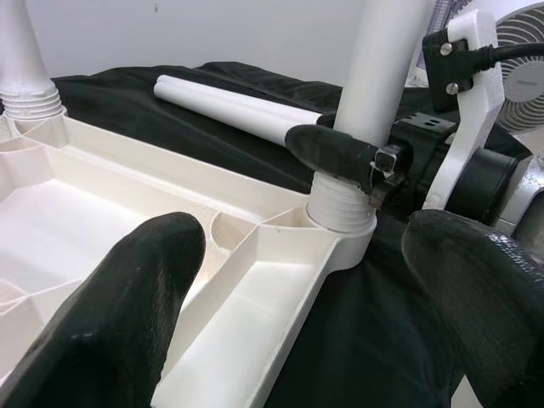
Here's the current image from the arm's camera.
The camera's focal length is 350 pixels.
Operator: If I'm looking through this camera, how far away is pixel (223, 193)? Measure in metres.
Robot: roughly 0.30 m
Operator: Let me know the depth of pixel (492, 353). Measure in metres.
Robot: roughly 0.07 m
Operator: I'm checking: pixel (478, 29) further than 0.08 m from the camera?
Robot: yes
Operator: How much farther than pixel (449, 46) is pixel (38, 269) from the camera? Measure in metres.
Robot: roughly 0.07 m
